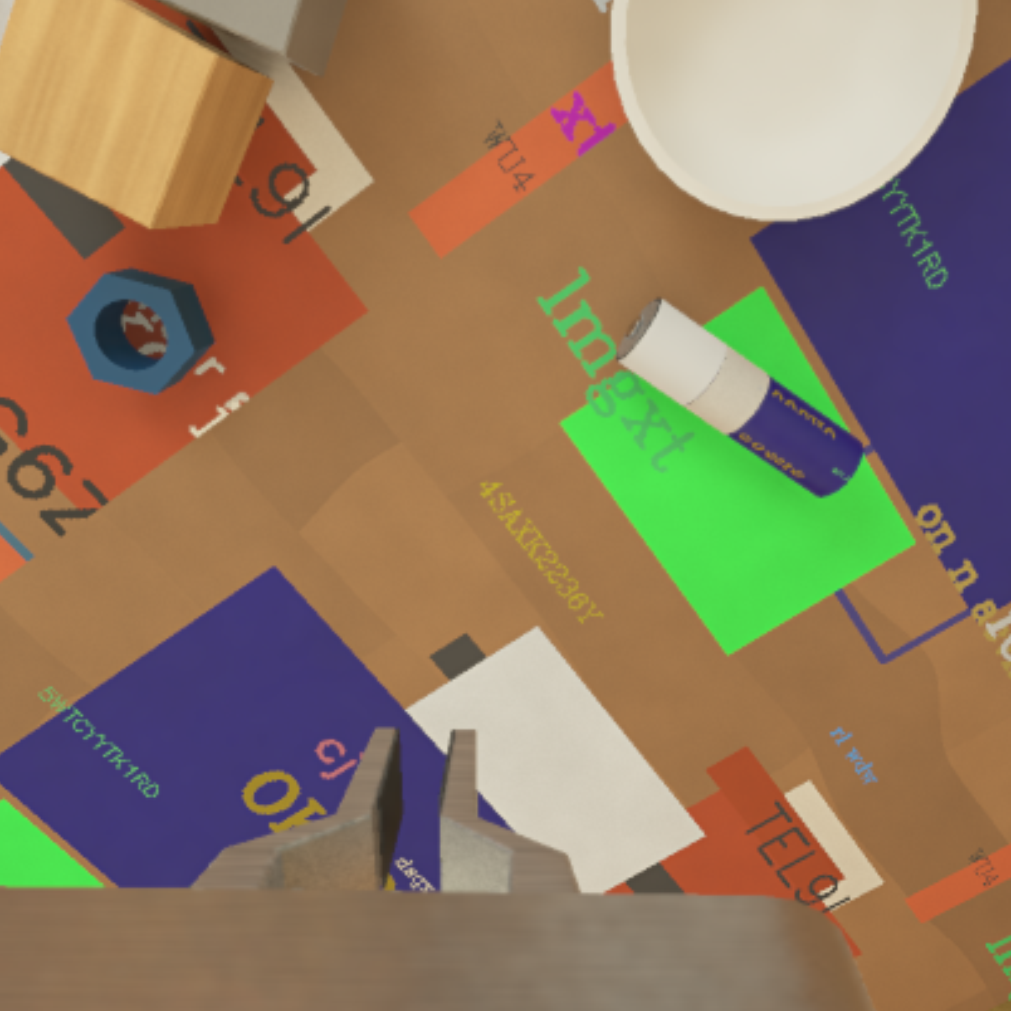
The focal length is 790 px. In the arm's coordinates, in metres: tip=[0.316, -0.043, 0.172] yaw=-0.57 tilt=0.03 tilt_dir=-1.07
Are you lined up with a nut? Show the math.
Nut: at (114, 343)
Spot straight below the gripper: (456, 592)
Offset right in the image ≈ -0.081 m
Offset up in the image ≈ 0.071 m
Image right, in the arm's axes = (cos(yaw), sin(yaw)) = (cos(-0.57), sin(-0.57)) = (0.842, -0.540)
Image up, in the arm's axes = (-sin(yaw), cos(yaw)) = (0.540, 0.842)
Move = offset right * image right + offset up * image up = -0.081 * (0.842, -0.540) + 0.071 * (0.540, 0.842) = (-0.030, 0.104) m
Target = tip + move = (0.316, -0.043) + (-0.030, 0.104) = (0.286, 0.061) m
Distance to move = sqrt((-0.030)^2 + 0.104^2) = 0.108 m
Lined up (within 0.02 m)? 0.108 >= 0.02, so no
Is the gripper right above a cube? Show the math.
Cube: at (119, 101)
Spot straight below the gripper: (456, 592)
Offset right in the image ≈ -0.059 m
Offset up in the image ≈ 0.123 m
Image right, in the arm's axes = (cos(yaw), sin(yaw)) = (cos(-0.57), sin(-0.57)) = (0.842, -0.540)
Image up, in the arm's axes = (-sin(yaw), cos(yaw)) = (0.540, 0.842)
Move = offset right * image right + offset up * image up = -0.059 * (0.842, -0.540) + 0.123 * (0.540, 0.842) = (0.017, 0.135) m
Target = tip + move = (0.316, -0.043) + (0.017, 0.135) = (0.333, 0.092) m
Distance to move = sqrt(0.017^2 + 0.135^2) = 0.136 m
Lined up (within 0.02 m)? 0.136 >= 0.02, so no
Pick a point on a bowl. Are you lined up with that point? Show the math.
Bowl: at (793, 23)
Spot straight below the gripper: (456, 592)
Offset right in the image ≈ 0.079 m
Offset up in the image ≈ 0.146 m
Image right, in the arm's axes = (cos(yaw), sin(yaw)) = (cos(-0.57), sin(-0.57)) = (0.842, -0.540)
Image up, in the arm's axes = (-sin(yaw), cos(yaw)) = (0.540, 0.842)
Move = offset right * image right + offset up * image up = 0.079 * (0.842, -0.540) + 0.146 * (0.540, 0.842) = (0.145, 0.080) m
Target = tip + move = (0.316, -0.043) + (0.145, 0.080) = (0.461, 0.037) m
Distance to move = sqrt(0.145^2 + 0.080^2) = 0.166 m
Lined up (within 0.02 m)? 0.166 >= 0.02, so no
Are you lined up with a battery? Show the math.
Battery: at (740, 398)
Spot straight below the gripper: (456, 592)
Offset right in the image ≈ 0.071 m
Offset up in the image ≈ 0.062 m
Image right, in the arm's axes = (cos(yaw), sin(yaw)) = (cos(-0.57), sin(-0.57)) = (0.842, -0.540)
Image up, in the arm's axes = (-sin(yaw), cos(yaw)) = (0.540, 0.842)
Move = offset right * image right + offset up * image up = 0.071 * (0.842, -0.540) + 0.062 * (0.540, 0.842) = (0.093, 0.014) m
Target = tip + move = (0.316, -0.043) + (0.093, 0.014) = (0.409, -0.029) m
Distance to move = sqrt(0.093^2 + 0.014^2) = 0.094 m
Lined up (within 0.02 m)? 0.094 >= 0.02, so no
